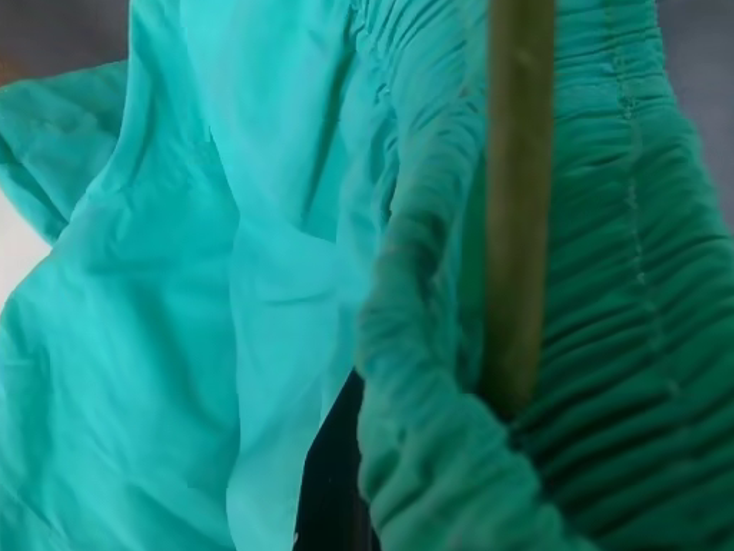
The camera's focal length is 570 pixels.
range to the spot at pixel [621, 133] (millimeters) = 80
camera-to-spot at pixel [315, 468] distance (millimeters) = 66
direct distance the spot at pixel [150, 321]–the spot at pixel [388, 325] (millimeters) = 158
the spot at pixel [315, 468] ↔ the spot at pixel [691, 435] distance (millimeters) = 44
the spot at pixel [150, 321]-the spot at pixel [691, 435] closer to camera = spot at pixel [691, 435]
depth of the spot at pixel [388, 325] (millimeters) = 62
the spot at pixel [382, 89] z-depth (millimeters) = 97
